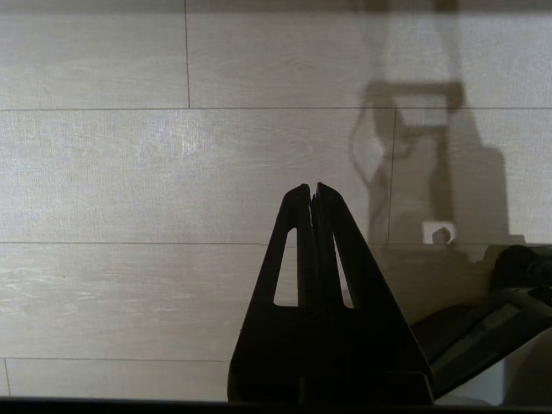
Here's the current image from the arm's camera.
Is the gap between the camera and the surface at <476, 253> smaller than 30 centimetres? no
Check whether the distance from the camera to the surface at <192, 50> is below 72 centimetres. yes
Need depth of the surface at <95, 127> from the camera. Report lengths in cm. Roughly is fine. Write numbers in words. fifty-four centimetres
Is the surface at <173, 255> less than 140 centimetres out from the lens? yes
